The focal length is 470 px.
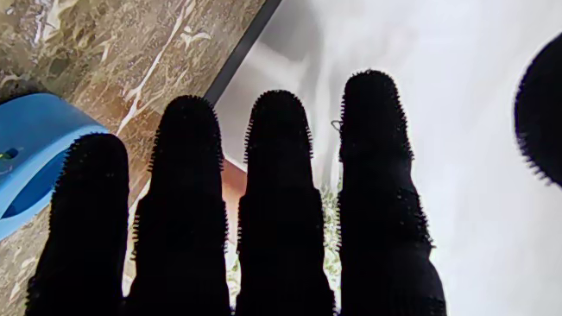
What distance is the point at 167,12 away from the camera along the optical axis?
26.6 centimetres

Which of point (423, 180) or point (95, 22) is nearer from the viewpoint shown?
point (95, 22)

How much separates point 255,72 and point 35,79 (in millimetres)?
398

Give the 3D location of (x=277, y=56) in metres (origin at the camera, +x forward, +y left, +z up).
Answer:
(0.571, 0.004, 0.126)

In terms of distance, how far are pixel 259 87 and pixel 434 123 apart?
216mm

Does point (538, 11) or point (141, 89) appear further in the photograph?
point (538, 11)

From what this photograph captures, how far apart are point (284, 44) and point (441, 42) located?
188 millimetres

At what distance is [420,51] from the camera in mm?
554

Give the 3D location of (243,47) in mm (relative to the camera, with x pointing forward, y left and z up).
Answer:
(499, 41, 120)

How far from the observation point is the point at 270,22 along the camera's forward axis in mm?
565

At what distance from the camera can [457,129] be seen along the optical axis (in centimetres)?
55.7

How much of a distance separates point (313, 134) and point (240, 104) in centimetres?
9.7

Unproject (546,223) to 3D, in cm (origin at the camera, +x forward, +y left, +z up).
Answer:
(54.9, -30.9, -7.5)

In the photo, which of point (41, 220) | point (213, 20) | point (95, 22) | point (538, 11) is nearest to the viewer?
point (95, 22)

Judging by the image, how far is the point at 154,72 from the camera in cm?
30.7

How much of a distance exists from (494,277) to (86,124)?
522 mm

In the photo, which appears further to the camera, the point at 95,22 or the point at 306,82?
the point at 306,82

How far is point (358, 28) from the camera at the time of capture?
22.03 inches

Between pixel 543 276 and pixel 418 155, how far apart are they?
20.0cm

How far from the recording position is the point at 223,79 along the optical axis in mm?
507

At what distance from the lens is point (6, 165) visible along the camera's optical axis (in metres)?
0.17

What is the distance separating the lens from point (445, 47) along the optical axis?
54.9cm

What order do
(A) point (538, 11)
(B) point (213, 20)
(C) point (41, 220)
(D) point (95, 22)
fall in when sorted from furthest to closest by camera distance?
(A) point (538, 11), (B) point (213, 20), (C) point (41, 220), (D) point (95, 22)
